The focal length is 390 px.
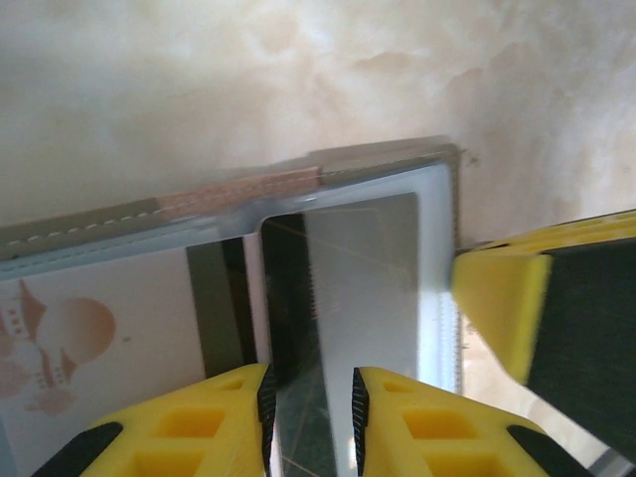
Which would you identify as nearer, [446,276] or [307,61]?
[307,61]

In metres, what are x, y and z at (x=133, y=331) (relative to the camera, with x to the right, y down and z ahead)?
(-0.038, 0.019, 0.083)

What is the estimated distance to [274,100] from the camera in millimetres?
98

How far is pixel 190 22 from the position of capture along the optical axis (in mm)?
84

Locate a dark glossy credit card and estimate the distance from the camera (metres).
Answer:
[289, 288], 0.105 metres

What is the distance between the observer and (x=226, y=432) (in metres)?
0.061

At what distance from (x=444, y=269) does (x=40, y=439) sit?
0.123m

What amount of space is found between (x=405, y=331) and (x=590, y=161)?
148 mm

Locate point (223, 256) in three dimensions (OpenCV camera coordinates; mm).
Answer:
(-21, 4, 92)

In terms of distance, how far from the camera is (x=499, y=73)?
5.72 inches

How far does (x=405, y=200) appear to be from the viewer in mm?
124

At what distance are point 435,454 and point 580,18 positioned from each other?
0.198m

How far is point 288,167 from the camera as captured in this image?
0.340 feet

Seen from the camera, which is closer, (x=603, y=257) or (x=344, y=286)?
(x=603, y=257)

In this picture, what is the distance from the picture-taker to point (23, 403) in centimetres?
7.6

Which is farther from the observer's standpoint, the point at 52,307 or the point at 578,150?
the point at 578,150

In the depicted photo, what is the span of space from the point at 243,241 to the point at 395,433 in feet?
0.178

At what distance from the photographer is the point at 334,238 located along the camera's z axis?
111 mm
